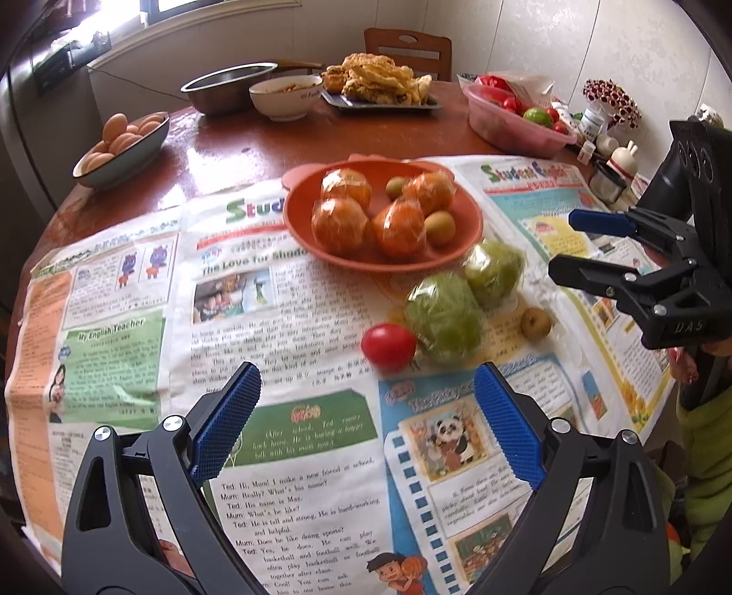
> Estimate depth: pixel (239, 466).
12.0 centimetres.
> Distance of pixel (593, 275) from the lens?
11.1 centimetres.
> Quick one: depth of pixel (306, 209)?
21.2 centimetres.
> I'd like the distance from the camera to pixel (482, 386).
10.4 centimetres.
> how far away is pixel (232, 280) from the camera in this shot
18.7 centimetres.
> Would you say pixel (451, 190) lies more than 9.5 centimetres from where the camera is? Answer yes or no.
Yes.
> I'd like the distance from the camera to pixel (193, 200).
23.4 centimetres.
> What's the 3D distance pixel (482, 386) to pixel (451, 190)?
16.3 centimetres.
